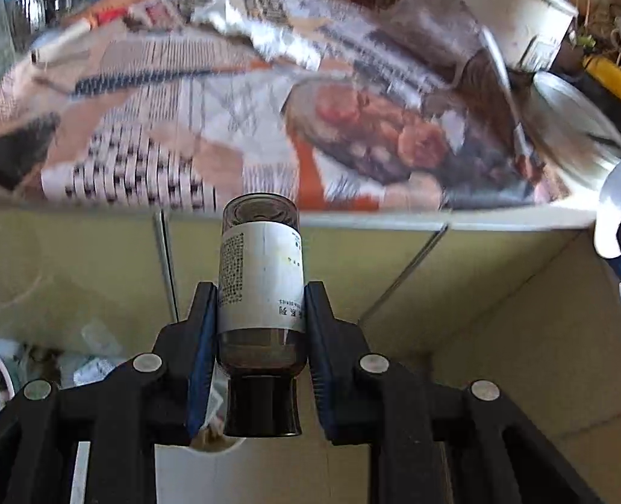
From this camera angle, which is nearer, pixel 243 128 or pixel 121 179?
pixel 121 179

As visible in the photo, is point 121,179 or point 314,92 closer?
point 121,179

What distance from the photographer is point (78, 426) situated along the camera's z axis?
0.198 feet

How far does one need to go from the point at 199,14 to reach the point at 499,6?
46.5 centimetres

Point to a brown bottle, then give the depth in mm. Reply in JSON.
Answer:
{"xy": [260, 277], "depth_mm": 101}

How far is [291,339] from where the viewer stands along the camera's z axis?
0.098m

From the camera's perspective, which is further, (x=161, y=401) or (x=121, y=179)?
(x=121, y=179)

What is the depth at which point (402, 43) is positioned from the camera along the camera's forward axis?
0.528 meters

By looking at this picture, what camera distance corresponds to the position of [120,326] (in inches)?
23.29

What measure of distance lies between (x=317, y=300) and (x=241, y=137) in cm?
24.8

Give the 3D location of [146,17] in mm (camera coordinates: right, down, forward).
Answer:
(-229, -333, 412)

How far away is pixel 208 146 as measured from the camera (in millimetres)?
302

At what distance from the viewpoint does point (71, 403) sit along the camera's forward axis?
0.064 m

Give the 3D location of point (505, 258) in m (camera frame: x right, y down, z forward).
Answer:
(0.305, 0.018, 0.524)

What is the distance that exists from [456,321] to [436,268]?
0.324 meters

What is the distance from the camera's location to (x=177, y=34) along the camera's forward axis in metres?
0.398

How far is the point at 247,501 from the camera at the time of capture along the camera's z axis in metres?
0.736

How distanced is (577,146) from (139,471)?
57.1 centimetres
